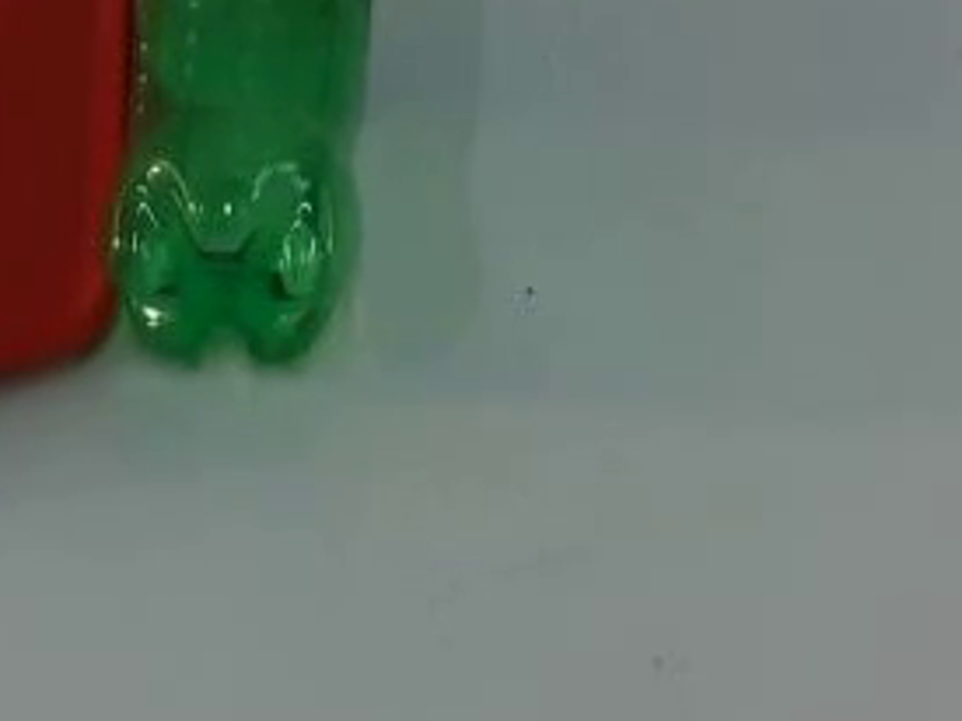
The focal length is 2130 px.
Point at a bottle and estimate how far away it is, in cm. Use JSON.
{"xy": [239, 211], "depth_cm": 48.1}
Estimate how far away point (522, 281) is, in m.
0.530
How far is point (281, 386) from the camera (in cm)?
51.2
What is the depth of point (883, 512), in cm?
47.8
